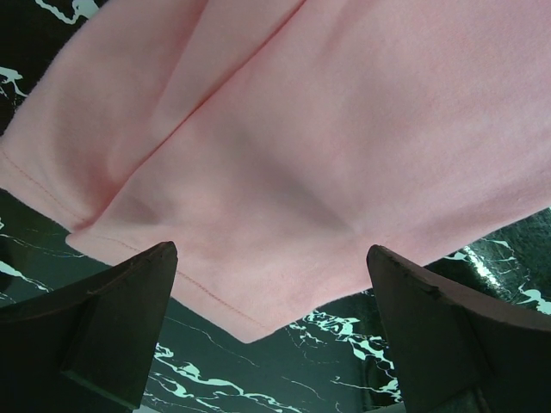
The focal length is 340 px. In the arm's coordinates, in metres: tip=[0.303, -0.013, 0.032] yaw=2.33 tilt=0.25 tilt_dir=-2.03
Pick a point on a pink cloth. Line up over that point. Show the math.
Pink cloth: at (280, 137)
Going straight down, the gripper lands at: (275, 230)
Error right in the image ≈ 0.002 m
Error up in the image ≈ 0.048 m
Image right, in the arm's axes = (cos(yaw), sin(yaw)) = (cos(2.33), sin(2.33)) = (-0.688, 0.725)
Image up, in the arm's axes = (-sin(yaw), cos(yaw)) = (-0.725, -0.688)
Move = error right × image right + error up × image up = 0.002 × (-0.688, 0.725) + 0.048 × (-0.725, -0.688) = (-0.036, -0.032) m
New position = tip + move = (0.303, -0.013) + (-0.036, -0.032) = (0.267, -0.045) m
Length of the move = √((-0.036)² + (-0.032)²) = 0.048 m
Already lined up (within 0.02 m)? 0.048 ≥ 0.02, so no
